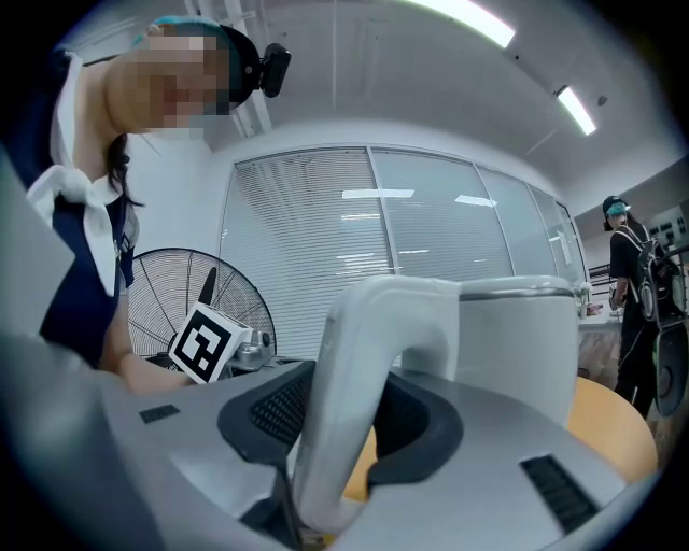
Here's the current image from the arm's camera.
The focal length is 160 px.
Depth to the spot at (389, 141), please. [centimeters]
Around 103.2 centimeters.
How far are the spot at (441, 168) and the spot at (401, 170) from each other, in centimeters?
roughly 39.9 centimeters
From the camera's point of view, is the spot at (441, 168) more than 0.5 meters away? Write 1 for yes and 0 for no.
1
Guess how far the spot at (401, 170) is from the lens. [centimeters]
About 100.8 centimeters from the camera.
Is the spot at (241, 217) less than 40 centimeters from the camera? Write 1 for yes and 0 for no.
0
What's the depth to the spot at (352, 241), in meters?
0.902 meters from the camera.
